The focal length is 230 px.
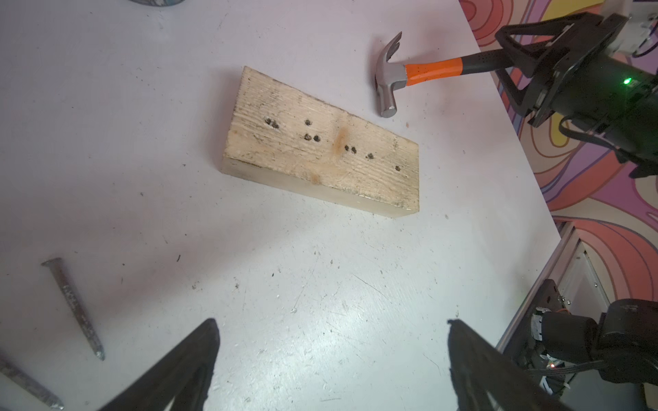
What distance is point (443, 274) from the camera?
306 mm

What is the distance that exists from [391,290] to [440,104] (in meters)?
0.297

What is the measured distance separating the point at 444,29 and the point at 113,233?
57.4 centimetres

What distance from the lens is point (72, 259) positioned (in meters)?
0.151

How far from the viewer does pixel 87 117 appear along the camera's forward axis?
0.169m

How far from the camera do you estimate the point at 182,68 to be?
20.7 centimetres

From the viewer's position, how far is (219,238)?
0.192 metres

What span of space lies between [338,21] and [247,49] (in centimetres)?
14.5

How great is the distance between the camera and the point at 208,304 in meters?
0.180

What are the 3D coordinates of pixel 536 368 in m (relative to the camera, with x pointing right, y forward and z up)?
(0.310, 0.344, -0.234)

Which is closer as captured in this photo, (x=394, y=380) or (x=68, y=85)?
(x=68, y=85)

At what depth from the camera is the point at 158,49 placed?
0.200m

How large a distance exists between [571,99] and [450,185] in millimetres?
152

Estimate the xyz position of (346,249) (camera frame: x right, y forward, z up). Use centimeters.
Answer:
(1.8, 24.5, -4.8)

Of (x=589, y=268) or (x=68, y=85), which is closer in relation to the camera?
(x=68, y=85)

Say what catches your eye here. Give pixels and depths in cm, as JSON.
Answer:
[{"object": "loose nail", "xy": [72, 306], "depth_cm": 14.6}, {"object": "wooden block", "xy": [320, 149], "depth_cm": 20.9}]

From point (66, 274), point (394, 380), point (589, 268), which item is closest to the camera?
point (66, 274)

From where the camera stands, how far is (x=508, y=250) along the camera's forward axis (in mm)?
388
